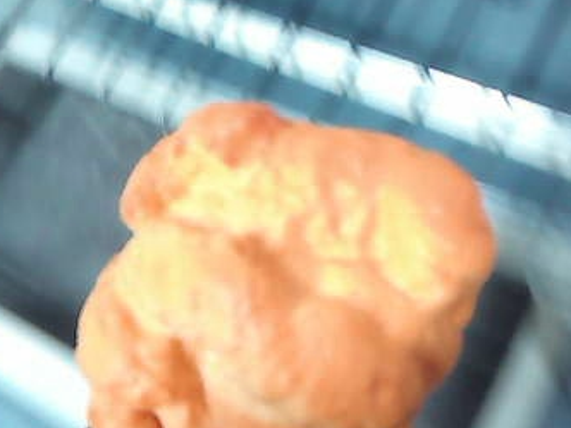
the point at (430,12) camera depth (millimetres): 306
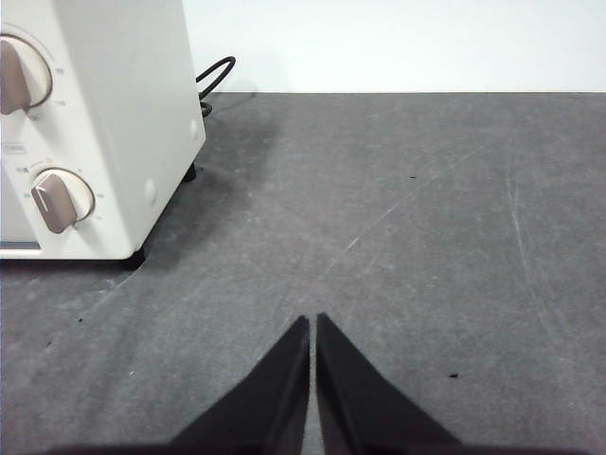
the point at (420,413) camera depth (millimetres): 74
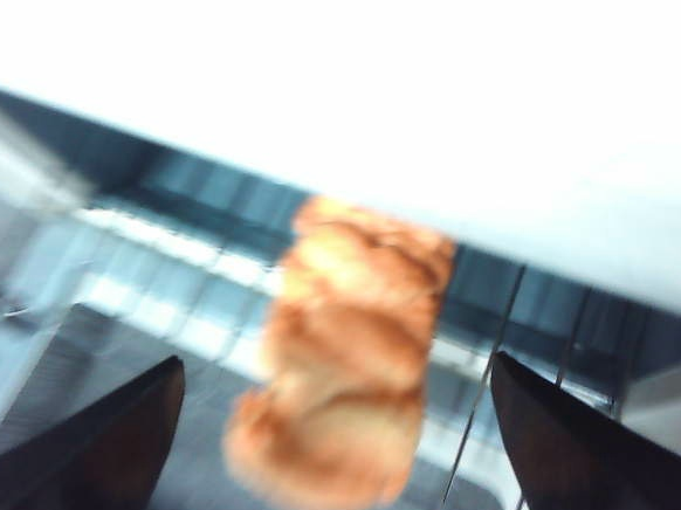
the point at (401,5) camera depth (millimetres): 87
